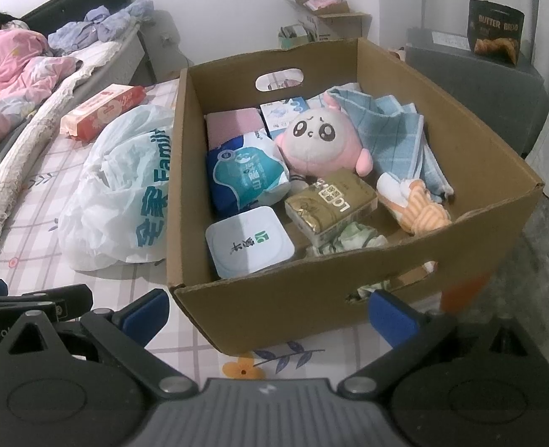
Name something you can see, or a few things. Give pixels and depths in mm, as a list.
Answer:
- gold tissue pack (330, 204): 263 mm
- blue-white tissue pack (247, 173): 311 mm
- white lidded pack (249, 242): 239 mm
- pink plush toy (320, 141): 303 mm
- cardboard box (486, 139): 216 mm
- blue checked cloth (393, 131): 291 mm

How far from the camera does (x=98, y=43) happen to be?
1167mm

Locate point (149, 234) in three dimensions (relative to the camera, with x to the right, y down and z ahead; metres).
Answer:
(-0.112, 0.010, 0.263)

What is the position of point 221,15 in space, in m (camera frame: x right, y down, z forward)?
(-0.323, -1.304, 1.622)

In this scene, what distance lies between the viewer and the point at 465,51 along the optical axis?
799mm

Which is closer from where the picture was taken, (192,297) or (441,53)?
(192,297)

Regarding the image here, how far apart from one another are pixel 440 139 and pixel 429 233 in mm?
157

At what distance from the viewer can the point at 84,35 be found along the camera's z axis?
122.5 centimetres

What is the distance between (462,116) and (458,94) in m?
0.877

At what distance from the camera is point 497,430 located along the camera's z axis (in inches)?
1.40

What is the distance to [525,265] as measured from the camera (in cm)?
74.2

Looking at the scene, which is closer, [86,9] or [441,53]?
[441,53]

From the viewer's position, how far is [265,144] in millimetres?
342

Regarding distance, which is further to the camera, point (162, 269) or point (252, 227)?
point (162, 269)

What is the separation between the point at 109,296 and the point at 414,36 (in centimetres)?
121.3

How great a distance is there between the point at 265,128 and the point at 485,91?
882 mm

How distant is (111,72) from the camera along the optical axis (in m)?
1.052

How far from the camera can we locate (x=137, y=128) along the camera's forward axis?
0.313 m
